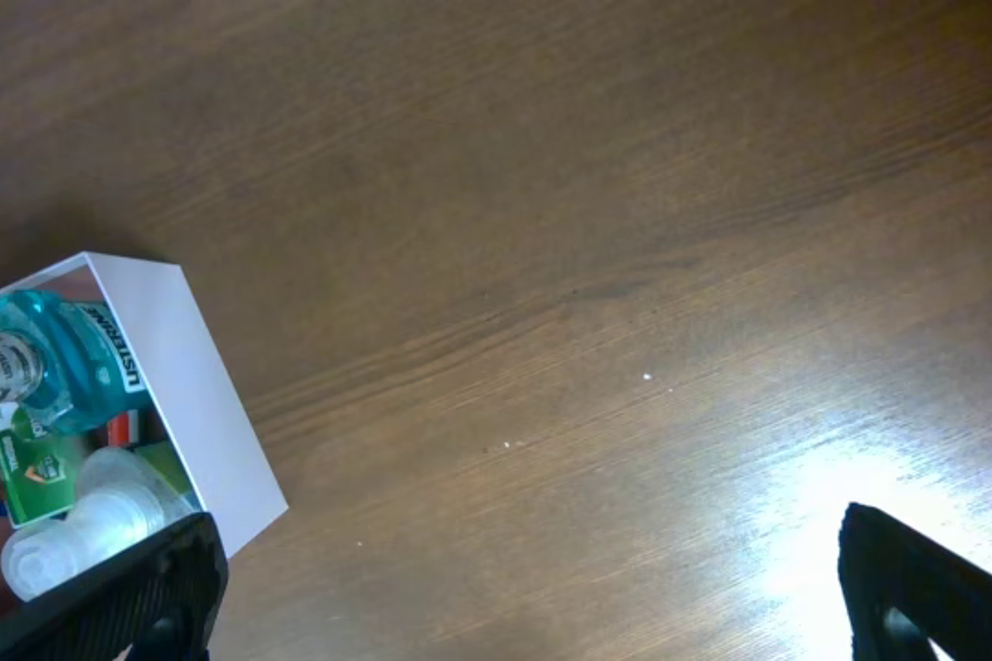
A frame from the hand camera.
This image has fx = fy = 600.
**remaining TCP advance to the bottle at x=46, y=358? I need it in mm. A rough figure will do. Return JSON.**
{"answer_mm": 180}

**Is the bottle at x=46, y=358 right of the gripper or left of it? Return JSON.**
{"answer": "left"}

